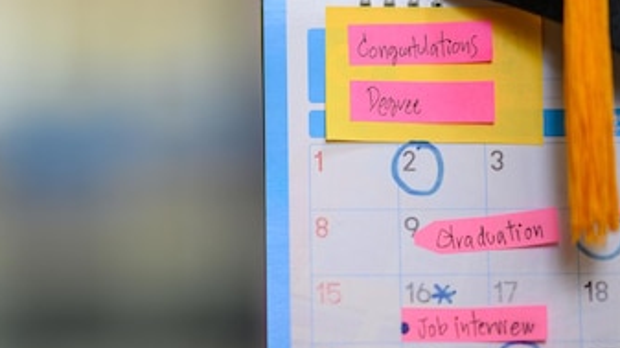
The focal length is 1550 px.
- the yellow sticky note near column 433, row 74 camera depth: 54.8 centimetres
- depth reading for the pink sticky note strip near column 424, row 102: 54.8 centimetres
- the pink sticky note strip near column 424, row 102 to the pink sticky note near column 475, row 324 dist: 8.0 centimetres
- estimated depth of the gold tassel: 49.9 centimetres
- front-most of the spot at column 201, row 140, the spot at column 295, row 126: the spot at column 295, row 126
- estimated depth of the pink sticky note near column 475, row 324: 54.6 centimetres
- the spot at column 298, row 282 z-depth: 54.9 centimetres
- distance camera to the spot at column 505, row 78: 54.8 centimetres
